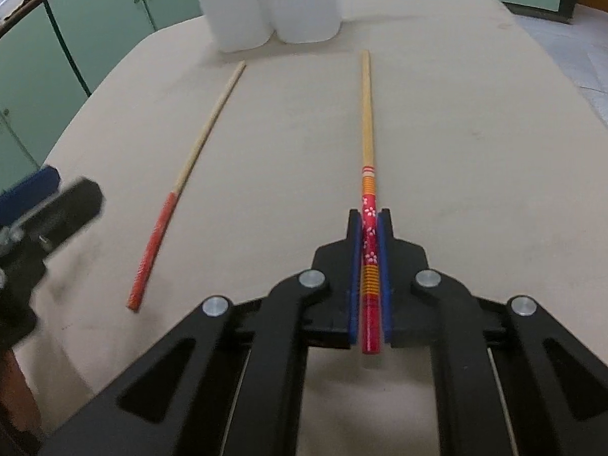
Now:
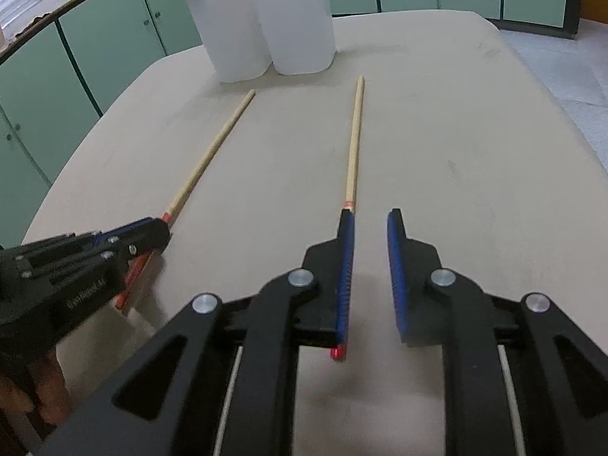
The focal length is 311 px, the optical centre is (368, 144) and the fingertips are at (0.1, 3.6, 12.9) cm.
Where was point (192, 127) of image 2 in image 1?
[191, 98]
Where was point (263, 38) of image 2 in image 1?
[268, 4]
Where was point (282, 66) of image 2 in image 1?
[287, 34]
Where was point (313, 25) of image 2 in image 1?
out of view
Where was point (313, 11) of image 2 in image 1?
out of view
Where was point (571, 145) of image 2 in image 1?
[593, 122]
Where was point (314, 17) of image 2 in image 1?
out of view
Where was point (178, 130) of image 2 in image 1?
[175, 102]
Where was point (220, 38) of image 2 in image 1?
[222, 4]
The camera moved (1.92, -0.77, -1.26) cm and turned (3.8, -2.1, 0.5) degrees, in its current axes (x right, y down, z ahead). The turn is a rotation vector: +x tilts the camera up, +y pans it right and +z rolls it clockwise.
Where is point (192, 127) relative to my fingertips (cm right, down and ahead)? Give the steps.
In image 1: (191, 98)
Lens distortion: noticeable, but triangulation still works here
Corrected for the turn = (191, 98) rotated by (-3.8, 2.1, -0.5) degrees = (207, 121)
Parallax in x = 207 − 192 = 15 px
Pixels from centre = 207 − 368 = -161 px
Depth = (focal length × move right − pixels from centre × move ahead) ÷ parallax = (311 × 1.92 − (-161) × (-1.26)) ÷ 15 = (597.12 − 202.86) ÷ 15 = 394.26 ÷ 15 = 26.3 cm
Right of the camera ≈ -16.9 cm
Down from the camera ≈ -1.6 cm
Offset = (right, down, depth) − fingertips = (-16.9, -1.6, 26.3) − (0.1, 3.6, 12.9) = (-17.0, -5.2, 13.4) cm
If I closed now, would that point be between the fingertips? no
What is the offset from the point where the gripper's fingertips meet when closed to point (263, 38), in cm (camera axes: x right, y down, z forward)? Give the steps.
In image 1: (268, 4)
Lens distortion: too large to triangulate
Depth by eye ≈ 30.5 cm
Right of the camera ≈ -11.3 cm
Down from the camera ≈ -11.4 cm
Offset = (right, down, depth) − fingertips = (-11.3, -11.4, 30.5) − (0.1, 3.6, 12.9) = (-11.4, -15.0, 17.6) cm
If I closed now, would that point be between the fingertips? no
